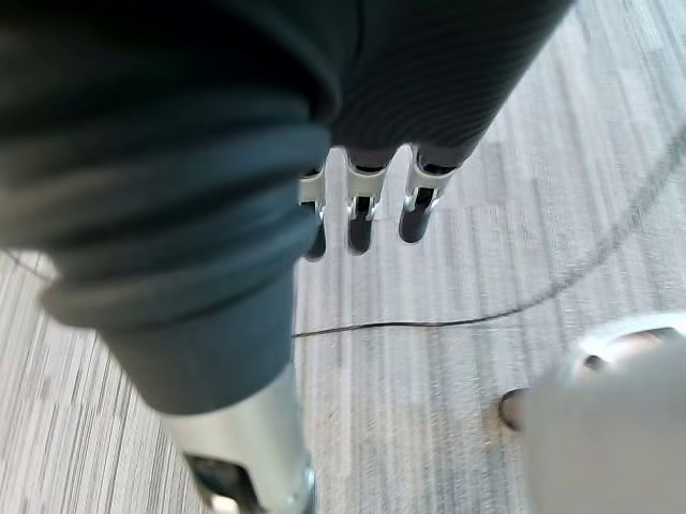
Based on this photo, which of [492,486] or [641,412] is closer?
[641,412]

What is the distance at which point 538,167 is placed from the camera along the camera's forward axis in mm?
581

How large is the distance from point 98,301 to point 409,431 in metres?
0.582

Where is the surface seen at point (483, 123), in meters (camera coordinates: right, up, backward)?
(0.039, 0.039, -0.086)

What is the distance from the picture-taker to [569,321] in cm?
50.7

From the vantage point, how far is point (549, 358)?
503 mm

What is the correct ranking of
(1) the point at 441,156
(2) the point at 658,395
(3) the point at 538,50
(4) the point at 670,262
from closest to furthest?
1. (3) the point at 538,50
2. (1) the point at 441,156
3. (2) the point at 658,395
4. (4) the point at 670,262

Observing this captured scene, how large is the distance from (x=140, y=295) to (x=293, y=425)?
0.044 m

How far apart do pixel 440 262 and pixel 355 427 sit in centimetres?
33.0

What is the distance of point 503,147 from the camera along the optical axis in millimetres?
610

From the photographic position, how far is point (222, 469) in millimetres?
66

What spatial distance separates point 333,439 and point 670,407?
0.496m

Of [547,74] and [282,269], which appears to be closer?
[282,269]

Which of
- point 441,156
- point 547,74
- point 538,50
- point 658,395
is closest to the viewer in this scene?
point 538,50

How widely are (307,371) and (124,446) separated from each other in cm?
47.1

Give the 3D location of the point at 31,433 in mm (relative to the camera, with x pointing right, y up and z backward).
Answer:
(-797, -424, -845)

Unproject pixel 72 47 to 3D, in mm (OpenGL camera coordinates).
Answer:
(-31, 27, -38)

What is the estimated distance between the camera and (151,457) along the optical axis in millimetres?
697

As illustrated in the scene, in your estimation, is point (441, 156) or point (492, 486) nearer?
point (441, 156)

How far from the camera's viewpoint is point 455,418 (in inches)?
20.74

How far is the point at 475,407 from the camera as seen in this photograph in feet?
1.709

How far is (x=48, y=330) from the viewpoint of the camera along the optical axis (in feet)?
3.000

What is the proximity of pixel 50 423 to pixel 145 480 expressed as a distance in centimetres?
35.6
